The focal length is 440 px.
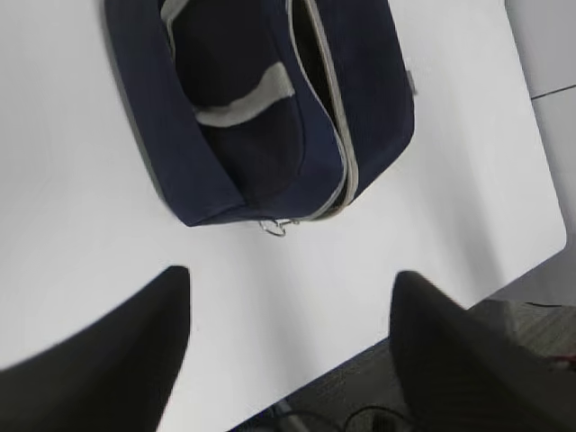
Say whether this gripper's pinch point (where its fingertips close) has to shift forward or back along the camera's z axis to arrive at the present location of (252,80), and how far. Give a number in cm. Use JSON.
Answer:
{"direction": "forward", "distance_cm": 14.6}

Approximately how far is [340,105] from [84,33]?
0.254 m

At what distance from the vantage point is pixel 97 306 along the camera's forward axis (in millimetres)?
375

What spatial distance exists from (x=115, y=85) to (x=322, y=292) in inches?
11.78

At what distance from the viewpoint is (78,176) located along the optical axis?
382mm

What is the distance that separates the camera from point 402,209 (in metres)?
0.579

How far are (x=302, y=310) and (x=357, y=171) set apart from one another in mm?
225

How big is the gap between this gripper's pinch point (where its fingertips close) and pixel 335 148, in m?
0.178

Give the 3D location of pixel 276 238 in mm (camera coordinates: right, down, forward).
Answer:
(-12, 41, 475)

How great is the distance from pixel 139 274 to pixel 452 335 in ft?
1.163

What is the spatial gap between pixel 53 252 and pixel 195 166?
144 mm

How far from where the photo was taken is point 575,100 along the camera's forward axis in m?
0.743

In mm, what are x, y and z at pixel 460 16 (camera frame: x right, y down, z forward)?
(270, -289, 701)

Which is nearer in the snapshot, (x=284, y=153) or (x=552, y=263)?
(x=284, y=153)

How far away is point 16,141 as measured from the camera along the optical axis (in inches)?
14.23

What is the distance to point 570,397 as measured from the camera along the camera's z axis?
0.211 feet

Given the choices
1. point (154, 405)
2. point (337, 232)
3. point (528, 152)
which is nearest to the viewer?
point (154, 405)

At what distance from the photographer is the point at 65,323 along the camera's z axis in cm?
36.1

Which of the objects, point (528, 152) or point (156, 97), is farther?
point (528, 152)

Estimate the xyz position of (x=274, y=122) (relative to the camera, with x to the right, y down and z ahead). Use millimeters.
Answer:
(-8, -46, 260)

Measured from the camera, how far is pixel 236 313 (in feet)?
1.441

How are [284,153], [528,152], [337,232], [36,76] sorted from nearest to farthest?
[284,153]
[36,76]
[337,232]
[528,152]

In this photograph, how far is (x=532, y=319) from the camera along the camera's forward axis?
1.893 m

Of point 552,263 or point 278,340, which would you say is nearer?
point 278,340

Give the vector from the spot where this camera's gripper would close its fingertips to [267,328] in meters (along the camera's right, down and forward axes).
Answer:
(-0.023, 0.100, 0.334)

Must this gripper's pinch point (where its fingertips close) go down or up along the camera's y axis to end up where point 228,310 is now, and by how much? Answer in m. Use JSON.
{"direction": "down", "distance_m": 0.076}

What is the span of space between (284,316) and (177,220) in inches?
5.98
